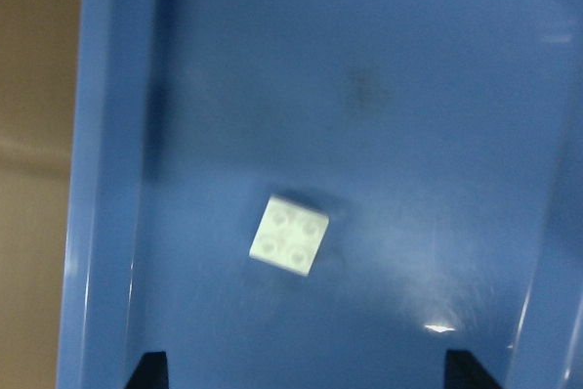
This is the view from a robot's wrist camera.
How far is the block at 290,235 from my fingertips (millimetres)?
The fingertips are 110 millimetres from the block at 290,235.
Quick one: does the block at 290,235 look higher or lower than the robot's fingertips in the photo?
The block at 290,235 is higher in the photo.
